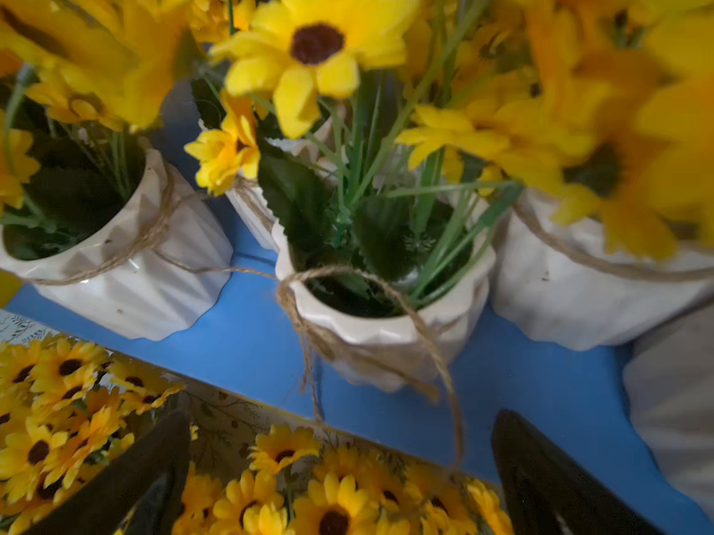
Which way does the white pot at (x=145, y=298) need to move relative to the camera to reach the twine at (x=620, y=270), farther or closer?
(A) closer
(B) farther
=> A
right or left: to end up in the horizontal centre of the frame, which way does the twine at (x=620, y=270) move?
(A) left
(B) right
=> A
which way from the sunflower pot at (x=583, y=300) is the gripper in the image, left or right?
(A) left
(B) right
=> A
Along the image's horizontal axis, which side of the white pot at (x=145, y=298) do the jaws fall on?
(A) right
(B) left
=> A
